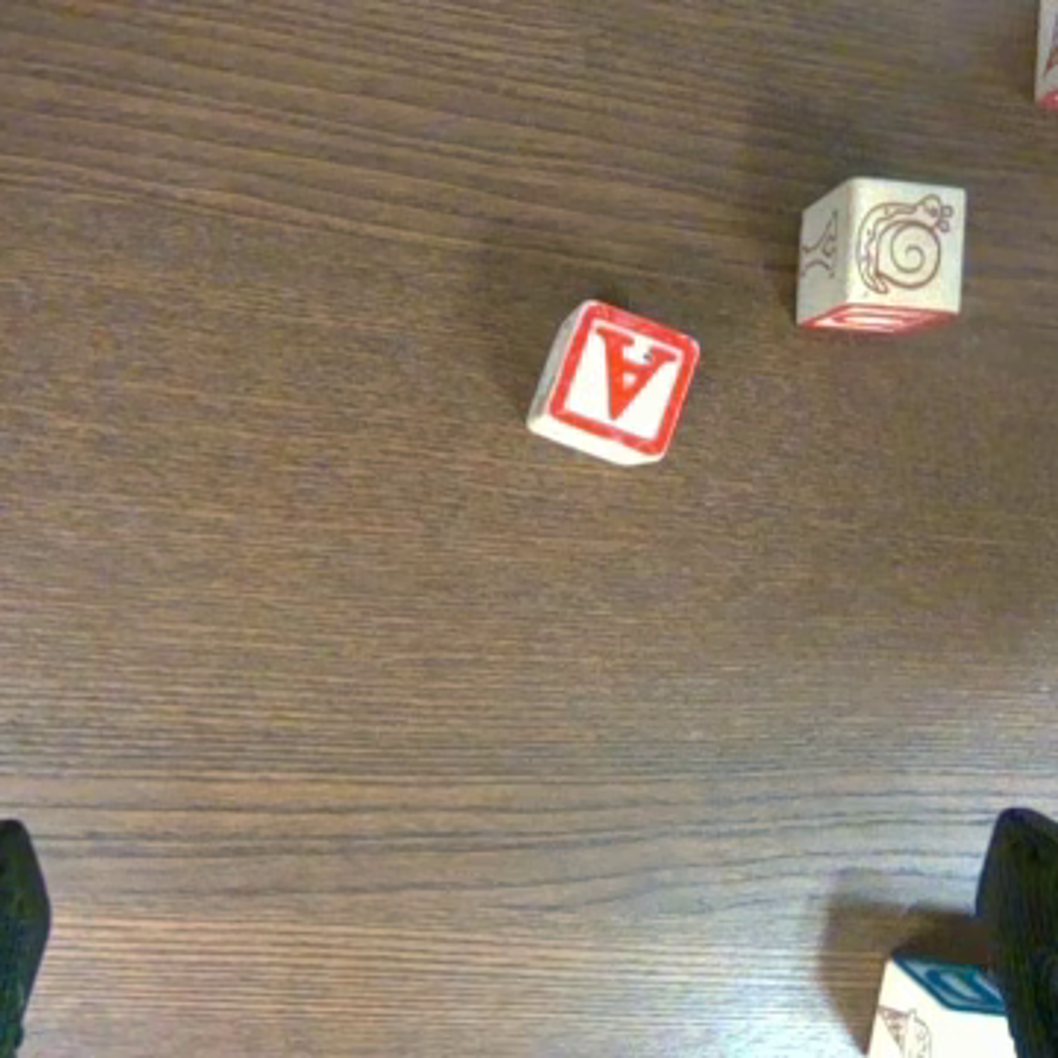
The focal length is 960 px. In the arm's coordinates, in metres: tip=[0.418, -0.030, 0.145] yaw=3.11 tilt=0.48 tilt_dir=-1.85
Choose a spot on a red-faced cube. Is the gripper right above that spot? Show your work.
Red-faced cube: at (618, 371)
Where the gripper would land: (437, 665)
Offset right in the picture ≈ 0.040 m
Offset up in the picture ≈ 0.072 m
Picture right, in the arm's axes = (cos(yaw), sin(yaw)) = (cos(3.11), sin(3.11)) = (-1.000, 0.032)
Picture up, in the arm's axes = (-sin(yaw), cos(yaw)) = (-0.032, -1.000)
Move = offset right · picture right + offset up · picture up = 0.040 · (-1.000, 0.032) + 0.072 · (-0.032, -1.000) = (-0.042, -0.071) m
Target = tip + move = (0.418, -0.030) + (-0.042, -0.071) = (0.376, -0.101) m
Length of the move = √((-0.042)² + (-0.071)²) = 0.082 m
Lined up (within 0.02 m)? 0.082 ≥ 0.02, so no
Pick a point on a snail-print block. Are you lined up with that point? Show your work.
Snail-print block: at (880, 245)
Where the gripper would land: (437, 665)
Offset right in the picture ≈ 0.105 m
Offset up in the picture ≈ 0.105 m
Picture right, in the arm's axes = (cos(yaw), sin(yaw)) = (cos(3.11), sin(3.11)) = (-1.000, 0.032)
Picture up, in the arm's axes = (-sin(yaw), cos(yaw)) = (-0.032, -1.000)
Move = offset right · picture right + offset up · picture up = 0.105 · (-1.000, 0.032) + 0.105 · (-0.032, -1.000) = (-0.108, -0.102) m
Target = tip + move = (0.418, -0.030) + (-0.108, -0.102) = (0.310, -0.132) m
Length of the move = √((-0.108)² + (-0.102)²) = 0.149 m
Lined up (within 0.02 m)? 0.149 ≥ 0.02, so no
